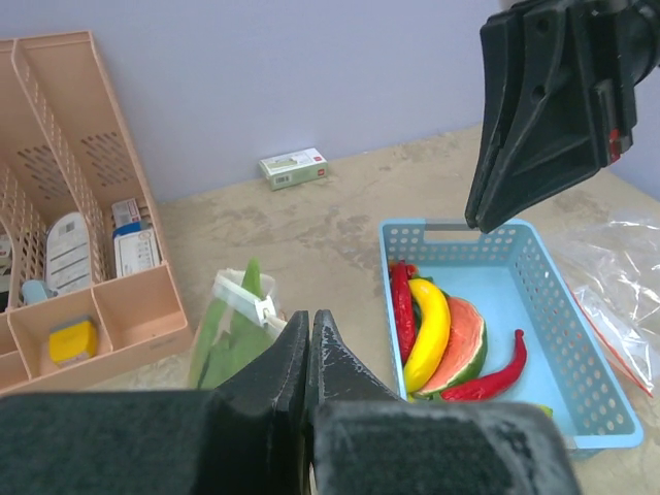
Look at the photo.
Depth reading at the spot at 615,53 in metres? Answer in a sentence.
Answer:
From the viewpoint of this photo, the spot at 615,53 is 0.209 metres away.
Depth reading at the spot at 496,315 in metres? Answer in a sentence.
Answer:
From the viewpoint of this photo, the spot at 496,315 is 0.530 metres away.
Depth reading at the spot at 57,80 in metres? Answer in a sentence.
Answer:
From the viewpoint of this photo, the spot at 57,80 is 0.519 metres away.
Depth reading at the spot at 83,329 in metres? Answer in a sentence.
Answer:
From the viewpoint of this photo, the spot at 83,329 is 0.446 metres away.
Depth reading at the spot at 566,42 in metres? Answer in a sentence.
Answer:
From the viewpoint of this photo, the spot at 566,42 is 0.205 metres away.
